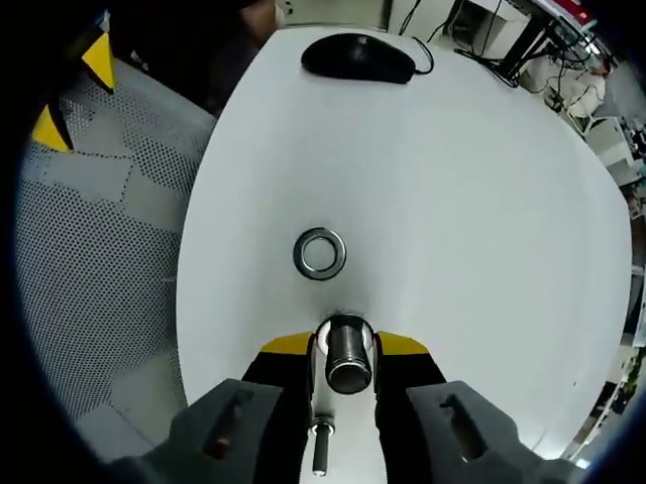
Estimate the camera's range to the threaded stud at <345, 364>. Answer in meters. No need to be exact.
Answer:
0.08 m.
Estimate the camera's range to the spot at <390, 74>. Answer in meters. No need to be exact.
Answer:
0.15 m.
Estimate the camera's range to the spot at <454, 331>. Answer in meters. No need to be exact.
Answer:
0.14 m.
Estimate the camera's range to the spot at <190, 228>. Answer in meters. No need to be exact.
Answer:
0.15 m.
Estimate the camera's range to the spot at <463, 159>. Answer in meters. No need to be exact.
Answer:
0.15 m.
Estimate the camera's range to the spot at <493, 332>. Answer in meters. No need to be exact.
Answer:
0.14 m.
